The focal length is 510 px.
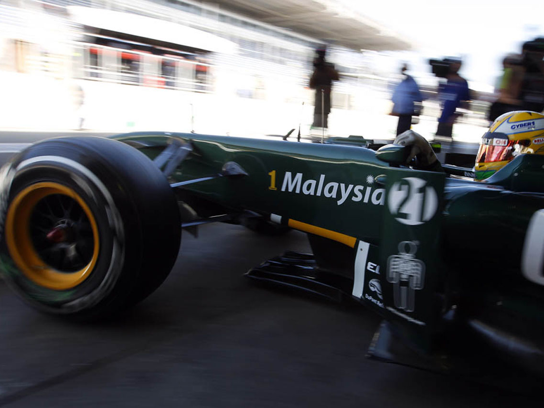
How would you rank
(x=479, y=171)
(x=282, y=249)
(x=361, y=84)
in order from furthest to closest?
(x=361, y=84) → (x=282, y=249) → (x=479, y=171)

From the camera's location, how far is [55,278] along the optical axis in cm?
230

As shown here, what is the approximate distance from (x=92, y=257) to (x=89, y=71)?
51.0 ft

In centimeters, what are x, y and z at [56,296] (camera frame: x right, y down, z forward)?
(-93, 40, 220)

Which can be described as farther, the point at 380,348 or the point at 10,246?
the point at 10,246

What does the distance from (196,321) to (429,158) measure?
4.68ft

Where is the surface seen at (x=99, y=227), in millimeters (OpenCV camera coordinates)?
(-711, 97, 2103)

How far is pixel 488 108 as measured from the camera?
19.5 feet

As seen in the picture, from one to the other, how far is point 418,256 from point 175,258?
3.39ft

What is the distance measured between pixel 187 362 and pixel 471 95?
19.2 ft

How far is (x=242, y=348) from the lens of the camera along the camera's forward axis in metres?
2.18

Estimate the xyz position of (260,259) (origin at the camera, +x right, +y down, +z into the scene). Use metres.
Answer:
(-0.08, 0.39, 3.59)

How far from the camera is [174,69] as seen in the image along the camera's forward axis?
1987 centimetres

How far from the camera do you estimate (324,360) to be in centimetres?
211

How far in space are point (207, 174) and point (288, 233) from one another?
150 cm

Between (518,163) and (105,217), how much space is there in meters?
1.71

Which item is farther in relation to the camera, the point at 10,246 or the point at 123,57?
the point at 123,57

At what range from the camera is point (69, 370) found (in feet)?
6.15

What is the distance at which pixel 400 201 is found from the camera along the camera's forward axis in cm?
186

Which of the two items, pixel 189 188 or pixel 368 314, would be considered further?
pixel 189 188

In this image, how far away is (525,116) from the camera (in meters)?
2.83

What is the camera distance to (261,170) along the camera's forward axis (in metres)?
2.79

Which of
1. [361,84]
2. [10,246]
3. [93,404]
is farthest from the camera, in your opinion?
[361,84]
